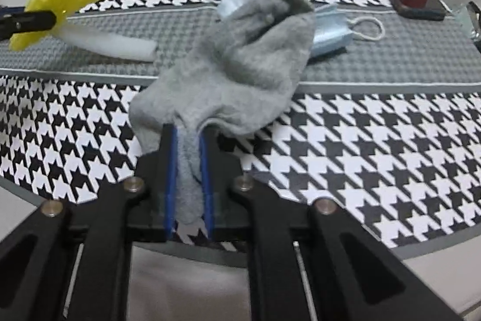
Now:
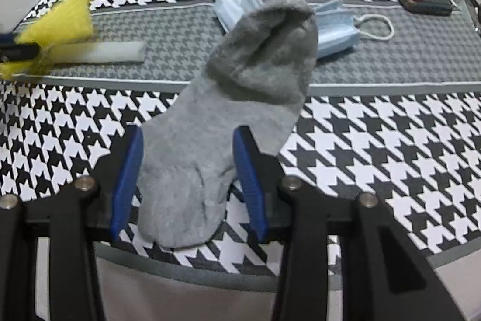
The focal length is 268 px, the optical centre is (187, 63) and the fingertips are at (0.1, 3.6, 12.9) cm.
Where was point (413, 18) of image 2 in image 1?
[405, 23]
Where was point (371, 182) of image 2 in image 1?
[359, 172]
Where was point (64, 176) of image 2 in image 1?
[76, 163]
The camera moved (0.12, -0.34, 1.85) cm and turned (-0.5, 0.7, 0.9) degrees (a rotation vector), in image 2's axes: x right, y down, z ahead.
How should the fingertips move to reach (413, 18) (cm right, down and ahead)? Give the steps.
In image 1: (405, 23)
Lens distortion: too large to triangulate
Depth by eye ≈ 19.7 cm
Right of the camera ≈ 23.0 cm
Down from the camera ≈ -4.5 cm
From the fingertips = (right, down, depth) - fingertips = (23.0, -4.5, 19.7) - (0.1, 3.6, 12.9) = (22.9, -8.1, 6.8) cm
Between the fingers? no
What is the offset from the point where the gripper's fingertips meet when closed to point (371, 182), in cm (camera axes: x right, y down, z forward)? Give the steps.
In image 1: (359, 172)
Lens distortion: too large to triangulate
Depth by eye ≈ 11.6 cm
Right of the camera ≈ 10.7 cm
Down from the camera ≈ 6.9 cm
From the fingertips = (right, down, depth) - fingertips = (10.7, 6.9, 11.6) - (0.1, 3.6, 12.9) = (10.6, 3.3, -1.3) cm
Between the fingers? no
